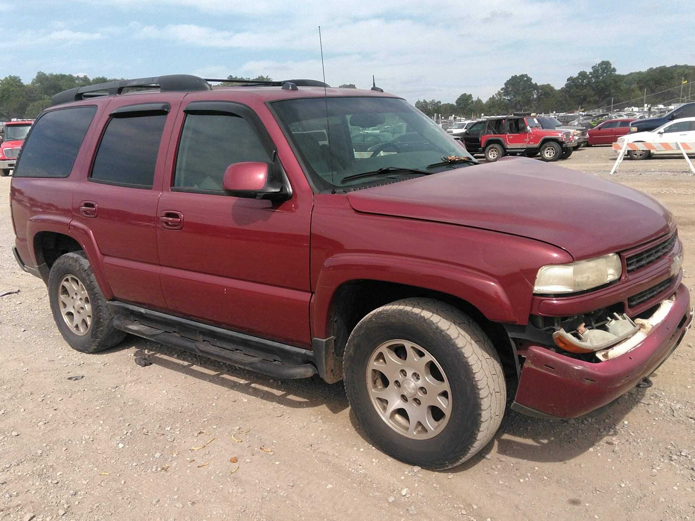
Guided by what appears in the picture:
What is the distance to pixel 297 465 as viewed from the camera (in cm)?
318

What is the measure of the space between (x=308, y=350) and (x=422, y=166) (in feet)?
4.49

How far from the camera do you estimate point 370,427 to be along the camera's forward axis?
320 cm

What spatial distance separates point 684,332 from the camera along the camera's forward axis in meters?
3.26

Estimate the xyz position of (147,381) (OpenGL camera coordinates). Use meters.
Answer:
(-1.49, -0.90, -4.33)

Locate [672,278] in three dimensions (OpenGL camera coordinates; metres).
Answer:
(1.79, -0.10, -3.21)

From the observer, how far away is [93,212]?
4347 mm

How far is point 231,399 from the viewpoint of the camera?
3975mm

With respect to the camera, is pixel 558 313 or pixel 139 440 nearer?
pixel 558 313

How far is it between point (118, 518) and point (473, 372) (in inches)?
73.2

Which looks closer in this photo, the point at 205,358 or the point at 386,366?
the point at 386,366

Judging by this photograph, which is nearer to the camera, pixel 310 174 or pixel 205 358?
pixel 310 174

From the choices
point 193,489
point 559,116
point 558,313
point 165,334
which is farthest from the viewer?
point 559,116

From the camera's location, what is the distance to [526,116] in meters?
21.5

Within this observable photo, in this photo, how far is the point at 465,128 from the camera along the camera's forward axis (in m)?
27.9

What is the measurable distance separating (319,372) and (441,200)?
1214mm

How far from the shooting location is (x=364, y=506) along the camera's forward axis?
2.82 metres

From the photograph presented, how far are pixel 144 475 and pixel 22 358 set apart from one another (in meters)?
2.35

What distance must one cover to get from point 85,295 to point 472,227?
344cm

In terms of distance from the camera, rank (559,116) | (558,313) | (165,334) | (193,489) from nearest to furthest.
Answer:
(558,313) → (193,489) → (165,334) → (559,116)

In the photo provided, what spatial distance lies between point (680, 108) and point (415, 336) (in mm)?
23073

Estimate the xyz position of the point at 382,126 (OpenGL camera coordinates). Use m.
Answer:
(0.23, 0.89, -3.89)

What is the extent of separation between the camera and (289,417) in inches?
145
